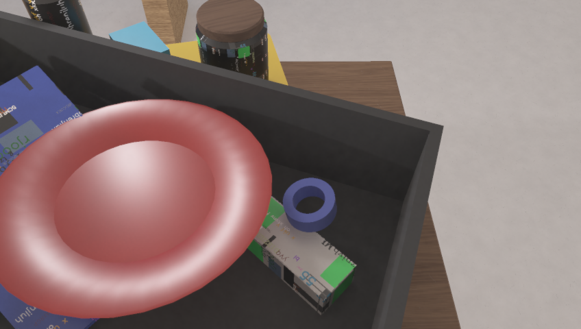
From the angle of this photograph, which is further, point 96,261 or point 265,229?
point 265,229

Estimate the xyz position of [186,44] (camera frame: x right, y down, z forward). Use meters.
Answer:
(-0.158, -0.182, 0.692)

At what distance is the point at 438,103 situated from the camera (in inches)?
70.70

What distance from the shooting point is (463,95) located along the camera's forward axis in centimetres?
182.8

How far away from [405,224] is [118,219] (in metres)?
0.243

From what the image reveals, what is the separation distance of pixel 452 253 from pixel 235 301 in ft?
3.614

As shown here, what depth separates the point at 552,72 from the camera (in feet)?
6.319

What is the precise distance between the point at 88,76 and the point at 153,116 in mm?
138

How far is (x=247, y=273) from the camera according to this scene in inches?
18.03

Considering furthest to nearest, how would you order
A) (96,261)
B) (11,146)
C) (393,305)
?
(11,146), (96,261), (393,305)

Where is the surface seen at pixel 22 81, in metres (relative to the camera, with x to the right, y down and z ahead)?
(-0.271, -0.084, 0.461)

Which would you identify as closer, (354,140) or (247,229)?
(247,229)

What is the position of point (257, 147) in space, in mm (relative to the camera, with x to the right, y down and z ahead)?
(-32, -16, 437)

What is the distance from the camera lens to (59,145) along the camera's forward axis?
17.31 inches

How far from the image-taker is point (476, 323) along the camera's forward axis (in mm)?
1253

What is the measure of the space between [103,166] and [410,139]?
0.966 feet

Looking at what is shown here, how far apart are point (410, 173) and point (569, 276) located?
1.158m

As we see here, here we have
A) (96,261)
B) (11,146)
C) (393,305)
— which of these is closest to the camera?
(393,305)

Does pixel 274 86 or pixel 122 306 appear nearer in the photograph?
pixel 122 306

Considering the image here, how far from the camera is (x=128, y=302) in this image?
32.8 centimetres

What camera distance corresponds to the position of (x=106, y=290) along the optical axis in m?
0.337

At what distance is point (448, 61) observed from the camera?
6.437 feet

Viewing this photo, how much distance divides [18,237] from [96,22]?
1.976 metres
